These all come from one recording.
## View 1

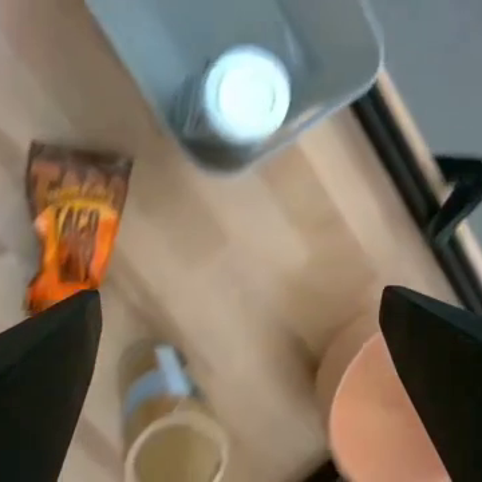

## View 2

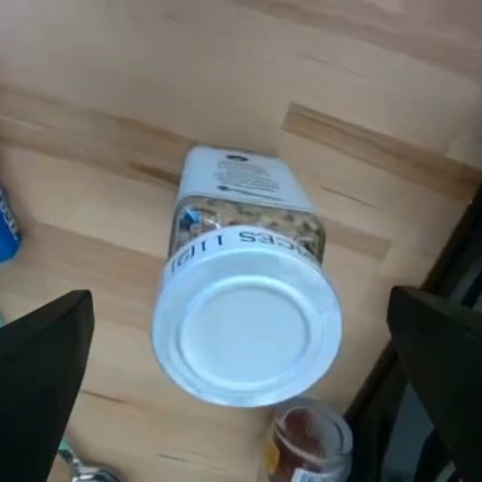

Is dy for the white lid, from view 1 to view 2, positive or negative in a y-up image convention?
negative

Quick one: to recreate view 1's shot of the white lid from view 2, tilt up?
no

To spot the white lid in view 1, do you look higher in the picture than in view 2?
yes

